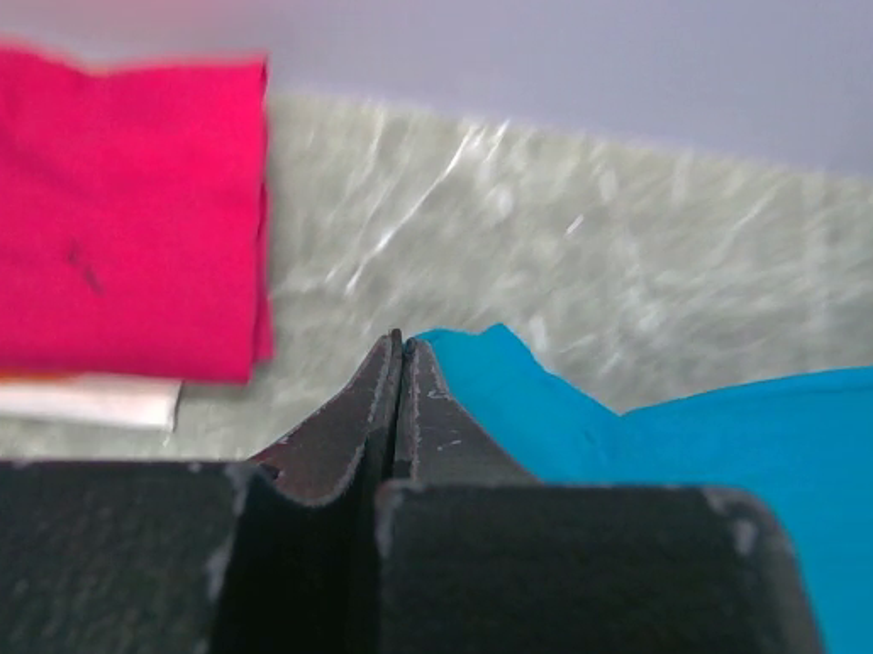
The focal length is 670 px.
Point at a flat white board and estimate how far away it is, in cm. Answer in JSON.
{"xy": [46, 402], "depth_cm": 37.2}
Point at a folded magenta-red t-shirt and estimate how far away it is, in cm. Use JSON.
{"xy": [72, 204], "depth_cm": 35.0}
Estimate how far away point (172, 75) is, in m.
0.406
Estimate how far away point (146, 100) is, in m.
0.392
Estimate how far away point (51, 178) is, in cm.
35.6
